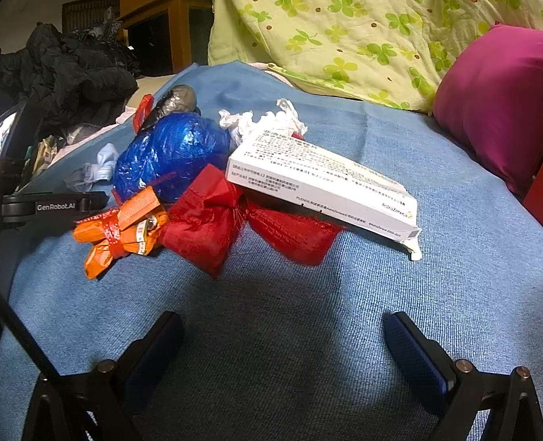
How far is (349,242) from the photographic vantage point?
0.14m

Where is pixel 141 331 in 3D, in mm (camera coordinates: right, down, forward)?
(-62, 51, 95)

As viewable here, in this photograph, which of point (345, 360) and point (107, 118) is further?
point (107, 118)

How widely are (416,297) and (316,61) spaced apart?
753mm

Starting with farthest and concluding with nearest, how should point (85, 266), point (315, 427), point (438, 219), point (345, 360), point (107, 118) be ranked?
point (107, 118), point (438, 219), point (85, 266), point (345, 360), point (315, 427)

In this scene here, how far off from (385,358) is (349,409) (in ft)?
0.10

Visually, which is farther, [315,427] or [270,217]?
[270,217]

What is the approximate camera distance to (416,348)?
0.228 ft

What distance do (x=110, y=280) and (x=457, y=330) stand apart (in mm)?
191

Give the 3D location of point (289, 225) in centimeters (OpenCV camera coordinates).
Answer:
(1.0, 0.3, 13.8)

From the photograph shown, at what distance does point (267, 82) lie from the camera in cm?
52.9

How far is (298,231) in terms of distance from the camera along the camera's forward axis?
0.13m

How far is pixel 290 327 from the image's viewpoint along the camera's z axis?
102 millimetres

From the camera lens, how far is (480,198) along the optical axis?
0.17m

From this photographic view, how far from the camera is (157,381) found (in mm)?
71

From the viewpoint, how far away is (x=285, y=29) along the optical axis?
2.105 feet

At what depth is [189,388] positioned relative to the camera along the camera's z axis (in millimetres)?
79

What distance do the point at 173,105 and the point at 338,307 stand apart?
201mm

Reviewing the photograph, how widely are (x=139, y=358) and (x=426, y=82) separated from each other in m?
0.86

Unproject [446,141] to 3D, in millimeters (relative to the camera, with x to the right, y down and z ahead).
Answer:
(281, -136, 311)

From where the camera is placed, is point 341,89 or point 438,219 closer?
point 438,219

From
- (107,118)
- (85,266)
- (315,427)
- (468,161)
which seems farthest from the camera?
(107,118)

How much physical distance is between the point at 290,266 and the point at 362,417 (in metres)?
0.08
